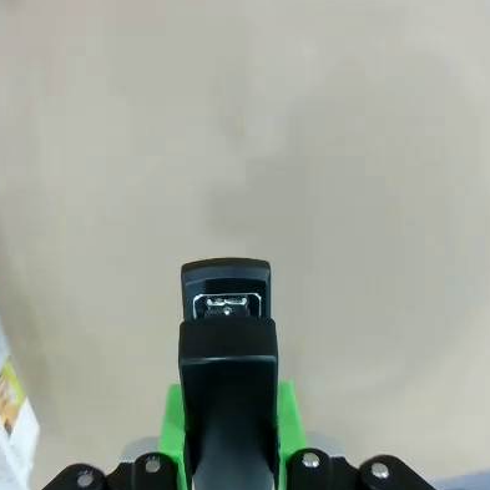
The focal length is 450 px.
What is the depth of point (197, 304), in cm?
13.3
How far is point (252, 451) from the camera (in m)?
0.12
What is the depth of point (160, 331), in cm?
33.2
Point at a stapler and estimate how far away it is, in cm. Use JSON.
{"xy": [226, 389], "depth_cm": 11.4}
